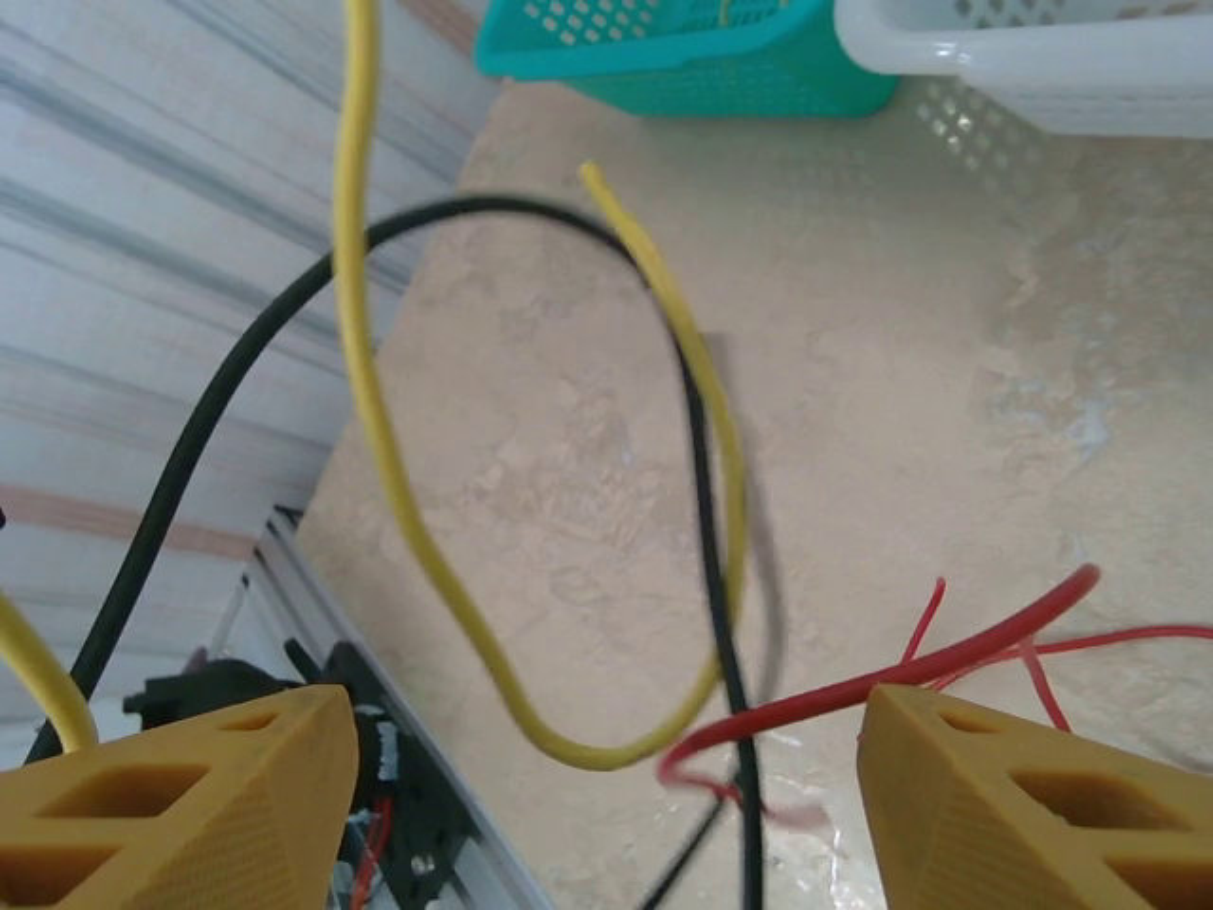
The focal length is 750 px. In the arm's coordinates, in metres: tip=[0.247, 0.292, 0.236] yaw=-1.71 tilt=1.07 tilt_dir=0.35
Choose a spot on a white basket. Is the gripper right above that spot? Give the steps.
White basket: pixel (1088, 67)
Going straight down, the gripper lands at: (1053, 758)
Offset right in the image ≈ 0.070 m
Offset up in the image ≈ 0.166 m
Image right, in the arm's axes = (cos(yaw), sin(yaw)) = (cos(-1.71), sin(-1.71)) = (-0.139, -0.990)
Image up, in the arm's axes = (-sin(yaw), cos(yaw)) = (0.990, -0.139)
Move = offset right · image right + offset up · image up = 0.070 · (-0.139, -0.990) + 0.166 · (0.990, -0.139) = (0.155, -0.092) m
Goal = tip + move = (0.247, 0.292) + (0.155, -0.092) = (0.402, 0.200) m
Distance to move = √(0.155² + (-0.092)²) = 0.180 m
Lined up (within 0.02 m)? 0.180 ≥ 0.02, so no
